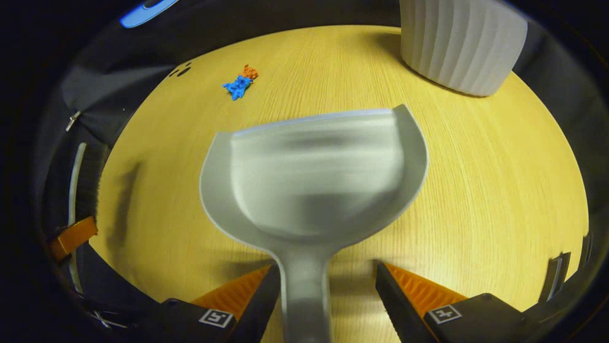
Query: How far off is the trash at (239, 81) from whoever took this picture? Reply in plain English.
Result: 267 millimeters.
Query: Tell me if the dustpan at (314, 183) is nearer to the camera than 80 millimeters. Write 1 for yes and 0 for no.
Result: 0
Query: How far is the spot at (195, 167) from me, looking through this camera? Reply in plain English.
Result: It's about 226 millimeters away.
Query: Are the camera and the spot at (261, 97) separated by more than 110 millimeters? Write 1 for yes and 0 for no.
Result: 1
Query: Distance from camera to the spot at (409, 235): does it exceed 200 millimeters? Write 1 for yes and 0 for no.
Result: 0
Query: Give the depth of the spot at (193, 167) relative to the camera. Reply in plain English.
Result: Roughly 227 millimeters.
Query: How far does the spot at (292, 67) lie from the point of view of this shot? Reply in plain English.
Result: It's about 287 millimeters away.
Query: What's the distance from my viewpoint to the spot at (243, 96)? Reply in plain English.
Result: 273 millimeters, roughly.
